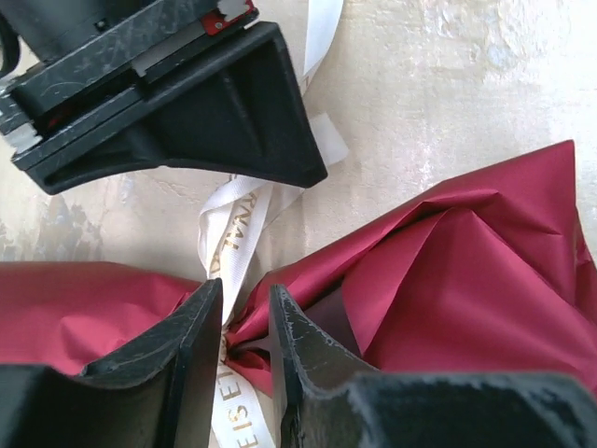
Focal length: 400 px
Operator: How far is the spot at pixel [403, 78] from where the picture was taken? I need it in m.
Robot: 0.231
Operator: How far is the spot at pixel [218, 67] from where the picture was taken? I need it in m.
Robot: 0.135
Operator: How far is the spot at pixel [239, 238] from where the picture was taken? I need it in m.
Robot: 0.209
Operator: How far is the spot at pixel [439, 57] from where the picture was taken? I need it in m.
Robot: 0.225
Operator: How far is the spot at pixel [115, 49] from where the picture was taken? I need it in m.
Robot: 0.120
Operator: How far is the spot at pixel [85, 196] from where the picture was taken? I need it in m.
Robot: 0.314
